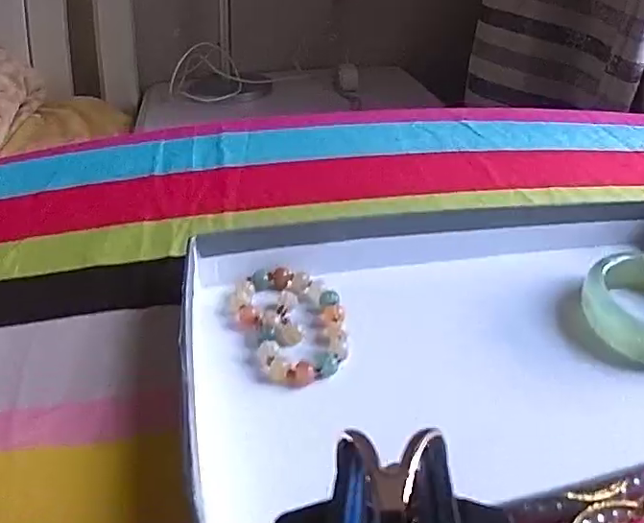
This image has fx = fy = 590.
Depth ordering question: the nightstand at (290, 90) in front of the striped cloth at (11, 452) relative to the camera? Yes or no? No
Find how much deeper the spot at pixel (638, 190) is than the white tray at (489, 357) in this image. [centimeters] 15.5 cm
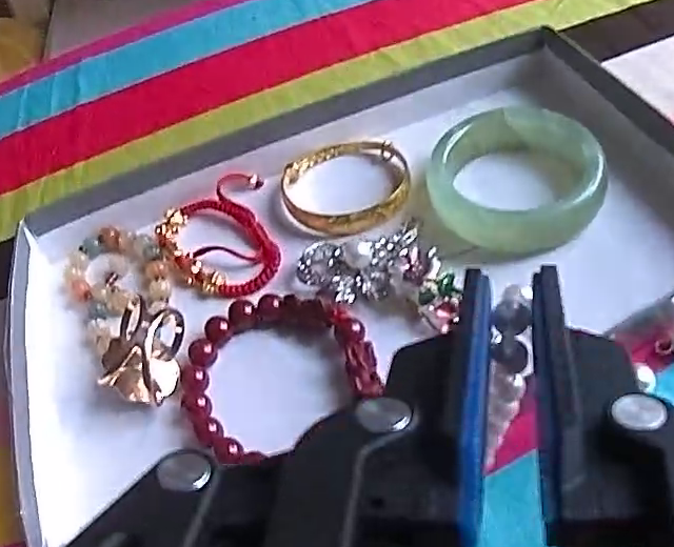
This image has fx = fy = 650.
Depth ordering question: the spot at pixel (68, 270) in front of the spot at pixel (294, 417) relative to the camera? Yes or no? No
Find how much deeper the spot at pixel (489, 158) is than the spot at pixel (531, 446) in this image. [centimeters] 8.5 cm
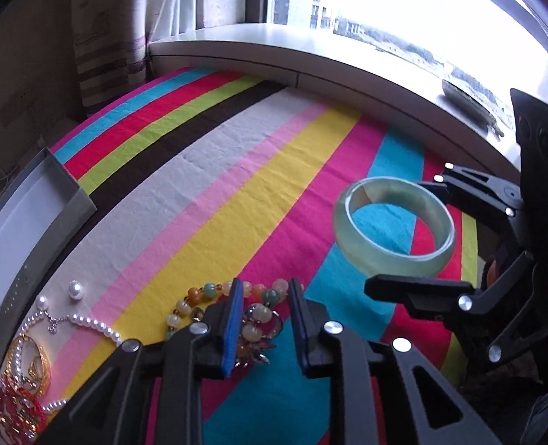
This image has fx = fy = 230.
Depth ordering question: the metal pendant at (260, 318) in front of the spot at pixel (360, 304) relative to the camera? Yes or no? Yes
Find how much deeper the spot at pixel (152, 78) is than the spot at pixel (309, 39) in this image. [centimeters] 6.9 cm
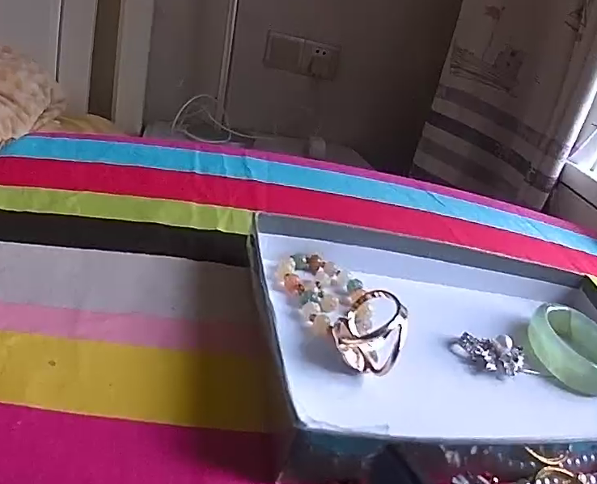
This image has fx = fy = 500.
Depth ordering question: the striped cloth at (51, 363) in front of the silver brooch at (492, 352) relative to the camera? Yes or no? Yes
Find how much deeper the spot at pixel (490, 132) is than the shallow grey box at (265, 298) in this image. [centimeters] 69.4 cm
